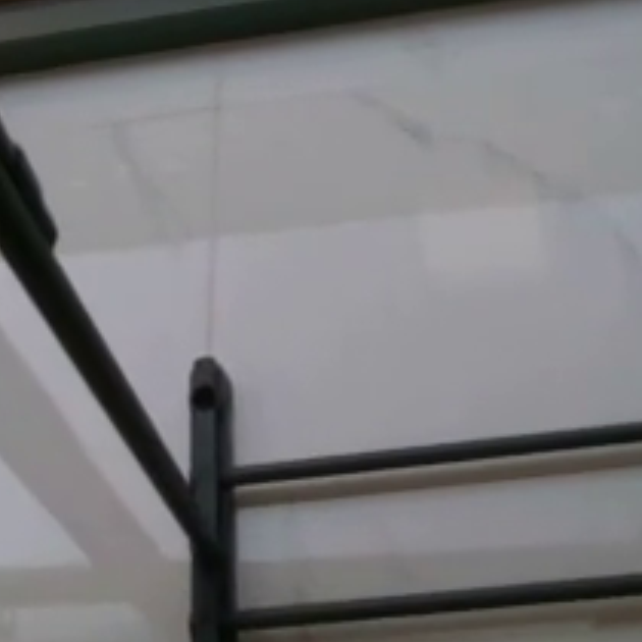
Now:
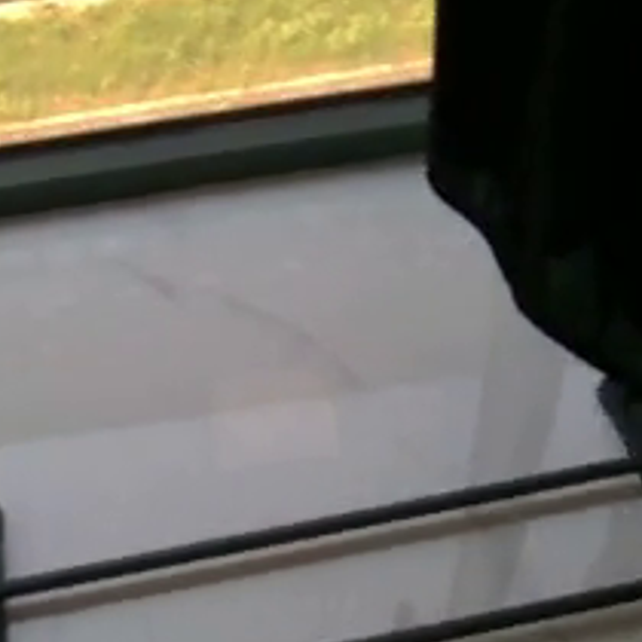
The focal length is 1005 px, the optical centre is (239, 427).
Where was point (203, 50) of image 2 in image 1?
out of view
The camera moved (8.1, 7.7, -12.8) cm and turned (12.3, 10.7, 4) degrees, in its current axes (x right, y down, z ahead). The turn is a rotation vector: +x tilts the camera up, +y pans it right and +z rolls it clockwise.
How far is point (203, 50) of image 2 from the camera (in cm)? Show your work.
Match in image 1: out of view, so can't triangulate
Depth: about 303.9 cm
